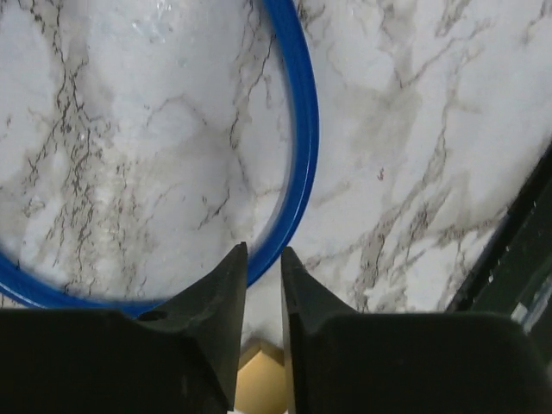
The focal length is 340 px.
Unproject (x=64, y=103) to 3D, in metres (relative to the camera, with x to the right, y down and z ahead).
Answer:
(-0.097, -0.049, 0.152)

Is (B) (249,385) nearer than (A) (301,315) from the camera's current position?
No

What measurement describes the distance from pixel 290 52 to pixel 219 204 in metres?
0.09

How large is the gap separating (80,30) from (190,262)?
0.404ft

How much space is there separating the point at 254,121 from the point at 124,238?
93 millimetres

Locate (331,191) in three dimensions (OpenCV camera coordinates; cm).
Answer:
(3.1, -1.1, 19.9)

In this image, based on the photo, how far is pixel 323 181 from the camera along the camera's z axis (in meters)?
0.20

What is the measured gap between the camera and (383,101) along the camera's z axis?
18.7 cm

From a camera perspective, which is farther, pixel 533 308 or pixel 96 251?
pixel 533 308

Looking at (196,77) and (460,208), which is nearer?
(196,77)

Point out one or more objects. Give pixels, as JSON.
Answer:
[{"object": "blue cable", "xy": [304, 155]}]

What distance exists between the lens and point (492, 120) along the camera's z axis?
208mm

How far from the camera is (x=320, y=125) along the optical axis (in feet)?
0.60

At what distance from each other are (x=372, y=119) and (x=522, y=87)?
0.331ft

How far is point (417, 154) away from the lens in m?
0.20

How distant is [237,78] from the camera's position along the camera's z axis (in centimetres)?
16.5

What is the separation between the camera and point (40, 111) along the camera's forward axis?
0.15 meters

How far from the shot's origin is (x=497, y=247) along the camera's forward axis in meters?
0.25
